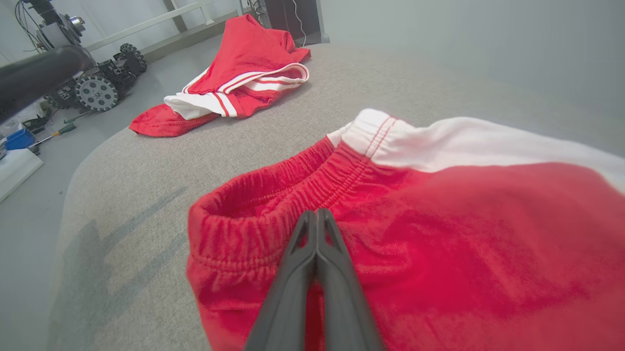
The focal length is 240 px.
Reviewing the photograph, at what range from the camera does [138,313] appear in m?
0.147

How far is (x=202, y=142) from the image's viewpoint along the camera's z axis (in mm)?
257

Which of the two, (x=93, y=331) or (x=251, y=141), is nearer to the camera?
(x=93, y=331)

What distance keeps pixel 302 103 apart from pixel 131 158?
8.34 inches

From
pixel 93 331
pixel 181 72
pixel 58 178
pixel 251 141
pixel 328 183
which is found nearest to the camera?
pixel 328 183

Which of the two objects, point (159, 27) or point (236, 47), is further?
point (159, 27)

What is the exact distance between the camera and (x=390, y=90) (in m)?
0.255

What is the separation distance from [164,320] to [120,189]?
17.0cm

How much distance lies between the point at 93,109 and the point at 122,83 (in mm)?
257

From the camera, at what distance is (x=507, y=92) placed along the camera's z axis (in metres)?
0.227

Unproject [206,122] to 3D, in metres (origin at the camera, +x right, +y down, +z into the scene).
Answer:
(-0.124, -0.087, 0.285)

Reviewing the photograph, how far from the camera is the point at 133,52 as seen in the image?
1.627 meters

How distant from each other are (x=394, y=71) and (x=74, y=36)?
6.856 feet

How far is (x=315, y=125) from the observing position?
23.1cm

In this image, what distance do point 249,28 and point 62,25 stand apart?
1.924 metres

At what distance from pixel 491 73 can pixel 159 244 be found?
25.60 inches

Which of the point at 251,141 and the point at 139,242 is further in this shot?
the point at 251,141

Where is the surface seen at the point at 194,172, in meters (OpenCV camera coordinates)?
(-0.109, -0.021, 0.224)

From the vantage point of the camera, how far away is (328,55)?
1.240 feet

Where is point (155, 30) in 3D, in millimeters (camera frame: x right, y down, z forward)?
(-1310, -1389, 1970)

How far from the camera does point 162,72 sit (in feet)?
5.809

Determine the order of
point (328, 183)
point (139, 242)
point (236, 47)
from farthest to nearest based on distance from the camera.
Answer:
1. point (236, 47)
2. point (139, 242)
3. point (328, 183)

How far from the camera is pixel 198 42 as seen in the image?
2.169 meters
